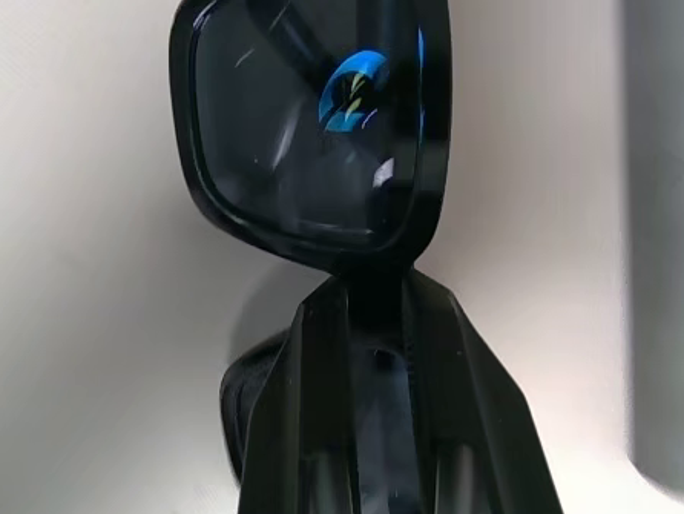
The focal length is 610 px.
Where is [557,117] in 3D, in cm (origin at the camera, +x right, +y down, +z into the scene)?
(5.7, -3.7, 16.1)

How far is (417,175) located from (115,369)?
84mm

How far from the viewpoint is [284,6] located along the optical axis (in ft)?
0.36

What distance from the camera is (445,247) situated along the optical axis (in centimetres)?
15.8

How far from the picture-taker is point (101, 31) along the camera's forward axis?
5.19 inches

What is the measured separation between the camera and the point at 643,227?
15.9 centimetres

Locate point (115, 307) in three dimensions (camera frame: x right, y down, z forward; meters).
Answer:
(-0.053, 0.012, 0.139)

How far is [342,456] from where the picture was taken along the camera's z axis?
0.08 metres

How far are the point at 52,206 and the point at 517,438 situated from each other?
108 mm

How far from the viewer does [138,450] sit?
144mm

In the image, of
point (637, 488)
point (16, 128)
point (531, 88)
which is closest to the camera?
point (16, 128)

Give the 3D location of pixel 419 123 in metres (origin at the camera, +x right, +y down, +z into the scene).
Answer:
(0.014, -0.024, 0.111)

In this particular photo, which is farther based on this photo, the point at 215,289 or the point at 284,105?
the point at 215,289

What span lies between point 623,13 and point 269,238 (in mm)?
111

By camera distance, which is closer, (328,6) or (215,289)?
(328,6)

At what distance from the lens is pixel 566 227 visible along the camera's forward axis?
166 mm

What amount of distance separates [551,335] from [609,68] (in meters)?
0.07

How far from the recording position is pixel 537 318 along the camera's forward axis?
0.548 ft

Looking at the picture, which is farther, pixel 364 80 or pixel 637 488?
pixel 637 488

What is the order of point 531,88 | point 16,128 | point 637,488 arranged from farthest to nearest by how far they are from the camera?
point 637,488 → point 531,88 → point 16,128

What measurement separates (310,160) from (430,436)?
0.06 metres

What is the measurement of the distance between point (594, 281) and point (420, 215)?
81 mm

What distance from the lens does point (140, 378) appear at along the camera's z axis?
14.3 cm
